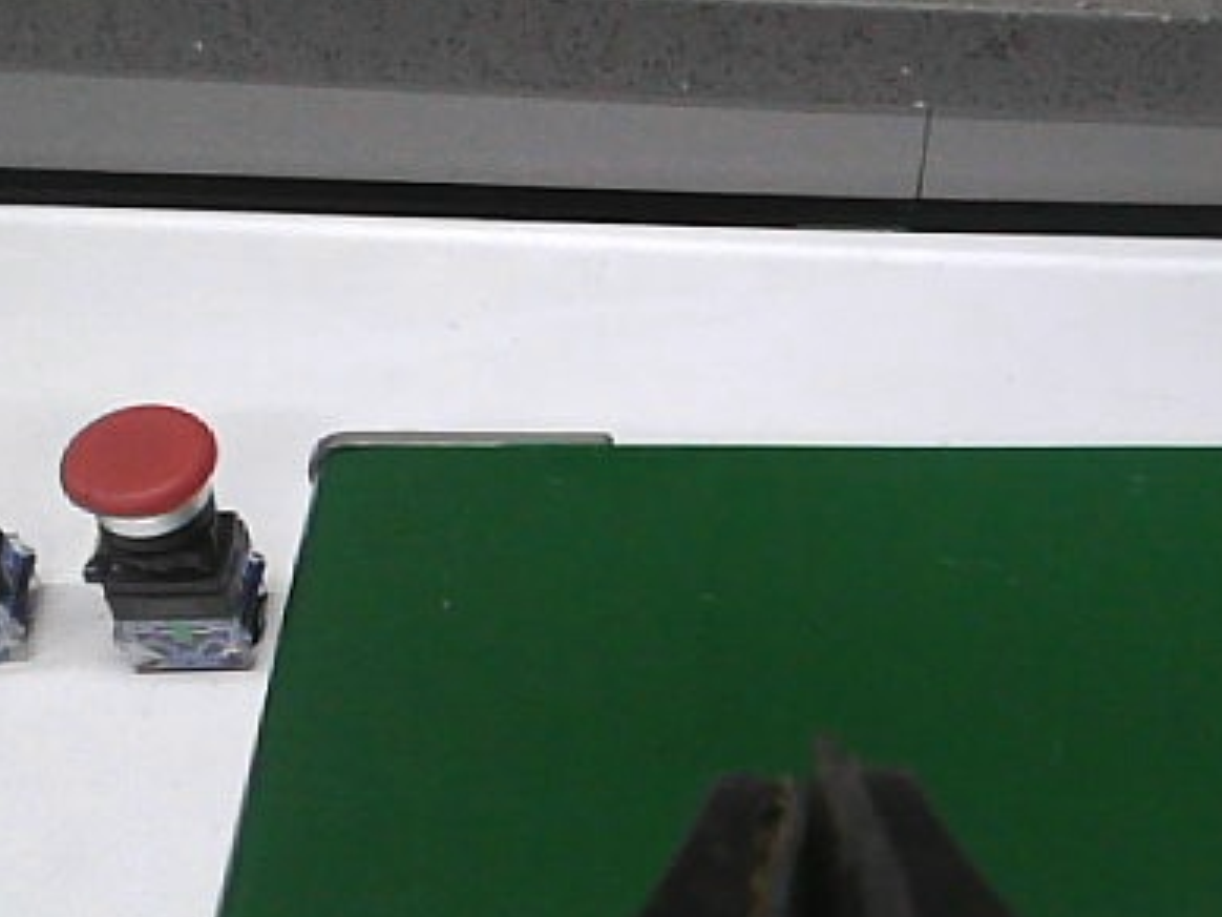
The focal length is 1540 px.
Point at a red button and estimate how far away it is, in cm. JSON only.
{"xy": [143, 461], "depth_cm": 39.9}
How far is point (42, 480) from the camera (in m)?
0.492
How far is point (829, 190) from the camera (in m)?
0.595
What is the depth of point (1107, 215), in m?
0.606
